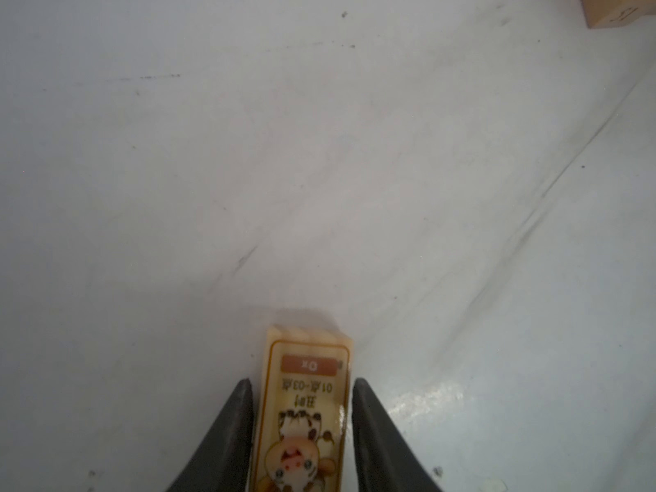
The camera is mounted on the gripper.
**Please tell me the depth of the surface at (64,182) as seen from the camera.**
About 0.088 metres

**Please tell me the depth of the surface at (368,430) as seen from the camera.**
About 0.076 metres

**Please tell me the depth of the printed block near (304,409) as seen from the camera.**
About 0.088 metres

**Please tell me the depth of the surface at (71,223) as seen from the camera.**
About 0.088 metres

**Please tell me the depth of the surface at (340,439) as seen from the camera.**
About 0.089 metres

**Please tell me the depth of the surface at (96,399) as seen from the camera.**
About 0.087 metres

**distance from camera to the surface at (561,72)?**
About 0.139 metres

